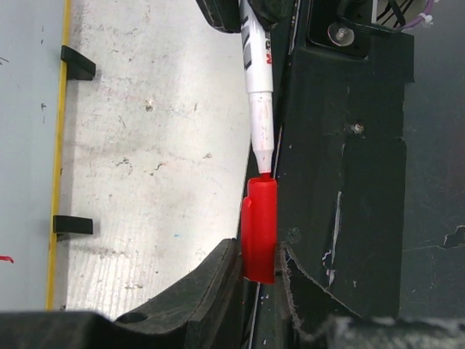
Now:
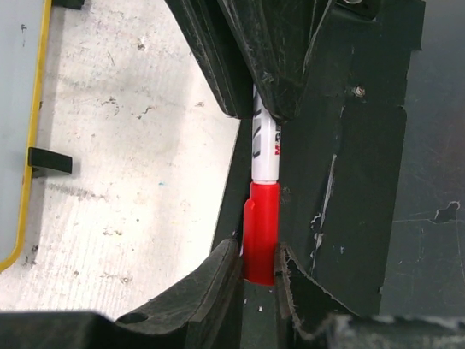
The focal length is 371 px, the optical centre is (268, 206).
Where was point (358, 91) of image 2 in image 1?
[357, 127]
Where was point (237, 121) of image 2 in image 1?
[243, 169]
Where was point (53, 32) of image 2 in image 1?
[68, 103]
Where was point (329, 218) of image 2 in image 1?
[339, 254]
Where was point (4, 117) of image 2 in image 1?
[30, 190]
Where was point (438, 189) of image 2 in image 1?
[444, 215]
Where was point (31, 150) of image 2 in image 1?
[55, 217]
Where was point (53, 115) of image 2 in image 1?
[72, 180]
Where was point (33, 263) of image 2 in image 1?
hidden
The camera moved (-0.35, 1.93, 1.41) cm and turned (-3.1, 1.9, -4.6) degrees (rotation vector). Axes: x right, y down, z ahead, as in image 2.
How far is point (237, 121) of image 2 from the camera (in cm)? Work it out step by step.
Same point in image 1: (243, 169)
Lens distortion: small
Without the rotation = (243, 169) rotated by (3.1, -1.9, 4.6) degrees = (234, 146)
Parallax in y = 146 - 121 = 25 px
Pixels from centre = 146 - 206 = -60 px
Depth = (focal length · move down - pixels from centre · move ahead) / parallax = (371 · 1.93 - (-60) · 1.41) / 25 = (716.03 - (-84.6)) / 25 = 800.63 / 25 = 32.0 cm
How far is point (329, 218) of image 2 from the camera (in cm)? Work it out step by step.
Same point in image 1: (339, 254)
Lens distortion: small
Without the rotation = (339, 254) rotated by (3.1, -1.9, 4.6) degrees = (323, 238)
Parallax in y = 238 - 218 = 20 px
Pixels from centre = 238 - 206 = 32 px
Depth = (focal length · move down - pixels from centre · move ahead) / parallax = (371 · 1.93 - 32 · 1.41) / 20 = (716.03 - 45.12) / 20 = 670.91 / 20 = 33.5 cm
